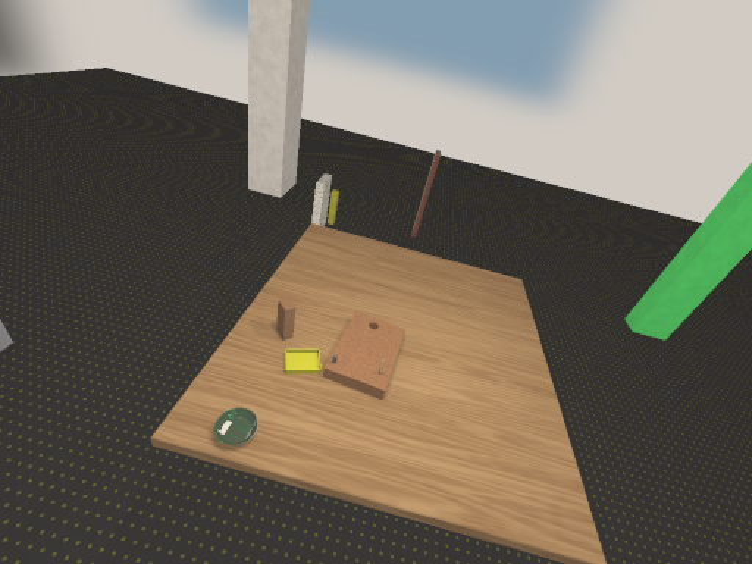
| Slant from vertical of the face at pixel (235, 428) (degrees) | 90 |
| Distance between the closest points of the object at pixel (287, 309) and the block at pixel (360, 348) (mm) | 114 |
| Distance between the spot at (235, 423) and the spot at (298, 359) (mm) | 201 |
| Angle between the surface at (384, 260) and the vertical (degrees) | 90 |
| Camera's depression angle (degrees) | 35 |
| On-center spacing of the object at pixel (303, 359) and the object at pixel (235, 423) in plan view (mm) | 206 |
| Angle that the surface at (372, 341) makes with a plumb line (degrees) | 90 |
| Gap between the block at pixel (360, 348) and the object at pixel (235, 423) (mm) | 170 |
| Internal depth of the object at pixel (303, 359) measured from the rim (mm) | 11 |
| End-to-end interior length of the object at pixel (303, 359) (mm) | 74 |
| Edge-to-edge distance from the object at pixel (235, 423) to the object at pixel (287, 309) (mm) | 207 |
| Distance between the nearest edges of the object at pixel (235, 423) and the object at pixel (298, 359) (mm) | 121 |
